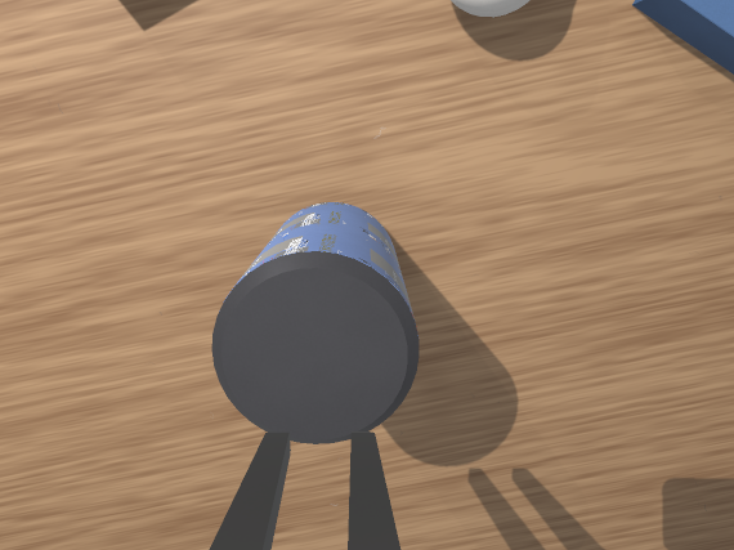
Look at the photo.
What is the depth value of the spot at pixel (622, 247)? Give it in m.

0.288 meters

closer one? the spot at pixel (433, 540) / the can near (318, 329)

the can near (318, 329)

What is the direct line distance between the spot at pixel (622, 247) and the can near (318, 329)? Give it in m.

0.195 meters

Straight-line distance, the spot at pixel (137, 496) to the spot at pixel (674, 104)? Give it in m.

0.364 meters

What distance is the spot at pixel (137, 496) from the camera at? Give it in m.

0.323 meters

